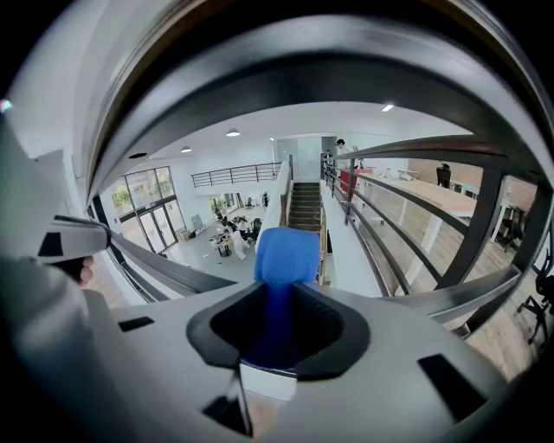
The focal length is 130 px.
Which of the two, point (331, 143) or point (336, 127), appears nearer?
point (336, 127)

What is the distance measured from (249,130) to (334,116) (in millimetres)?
3783

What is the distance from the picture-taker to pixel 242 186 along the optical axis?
6.730 metres

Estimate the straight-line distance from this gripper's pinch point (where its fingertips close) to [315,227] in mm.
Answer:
4602

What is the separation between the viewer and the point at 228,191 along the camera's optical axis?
703.7 centimetres

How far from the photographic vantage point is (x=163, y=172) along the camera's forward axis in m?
5.670

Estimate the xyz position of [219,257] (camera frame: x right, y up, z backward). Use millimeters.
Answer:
(-2674, -1837, -5495)

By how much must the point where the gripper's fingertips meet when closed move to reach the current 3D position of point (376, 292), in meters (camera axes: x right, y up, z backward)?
(0.699, -0.487, -0.617)

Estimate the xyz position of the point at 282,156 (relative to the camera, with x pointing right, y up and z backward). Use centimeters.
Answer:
(24.4, 355.7, -723.6)

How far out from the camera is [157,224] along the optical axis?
18.020 ft

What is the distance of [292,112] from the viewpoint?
4.663 meters

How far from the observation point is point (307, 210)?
493.9 centimetres

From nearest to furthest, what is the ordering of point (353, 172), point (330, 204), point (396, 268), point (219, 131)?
point (396, 268) → point (353, 172) → point (330, 204) → point (219, 131)

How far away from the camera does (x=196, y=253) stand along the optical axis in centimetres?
570.8

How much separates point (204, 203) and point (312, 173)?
7.490m

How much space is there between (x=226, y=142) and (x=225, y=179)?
2014 millimetres

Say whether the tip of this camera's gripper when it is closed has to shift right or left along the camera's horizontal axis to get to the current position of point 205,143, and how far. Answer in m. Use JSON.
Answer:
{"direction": "left", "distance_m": 3.988}

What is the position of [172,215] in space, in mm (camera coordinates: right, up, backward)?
(-6185, 112, -6442)

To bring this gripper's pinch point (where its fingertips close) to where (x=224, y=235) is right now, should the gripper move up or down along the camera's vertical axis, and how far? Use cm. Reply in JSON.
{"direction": "down", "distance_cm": 78.9}

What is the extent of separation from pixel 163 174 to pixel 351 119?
961.8cm

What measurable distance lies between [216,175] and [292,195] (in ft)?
15.145

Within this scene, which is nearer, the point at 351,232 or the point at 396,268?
the point at 396,268

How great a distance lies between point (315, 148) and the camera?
21.917 feet

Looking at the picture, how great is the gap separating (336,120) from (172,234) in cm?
1011.7

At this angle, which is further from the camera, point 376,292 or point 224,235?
point 224,235

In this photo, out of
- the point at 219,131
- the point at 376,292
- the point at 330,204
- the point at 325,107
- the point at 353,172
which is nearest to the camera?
the point at 376,292

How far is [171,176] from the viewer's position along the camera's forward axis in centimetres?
611.0
